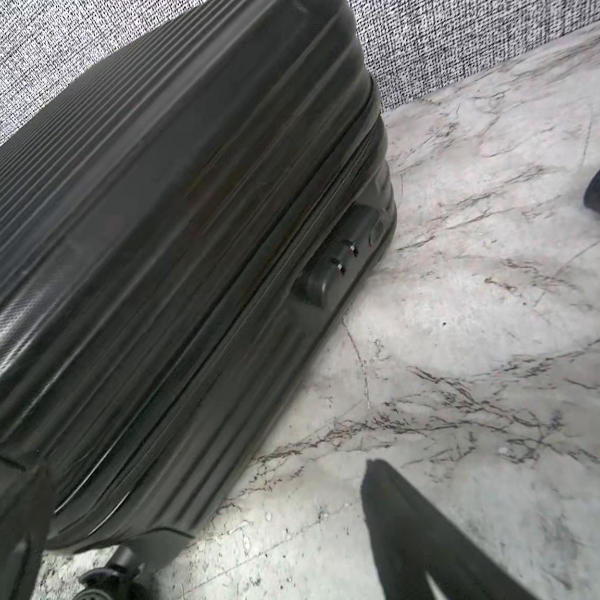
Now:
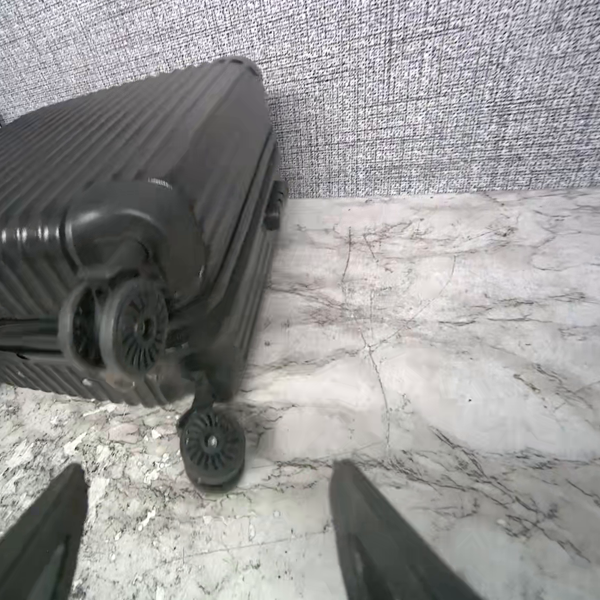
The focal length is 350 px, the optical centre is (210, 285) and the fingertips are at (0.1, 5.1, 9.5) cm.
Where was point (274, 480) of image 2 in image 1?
[260, 480]
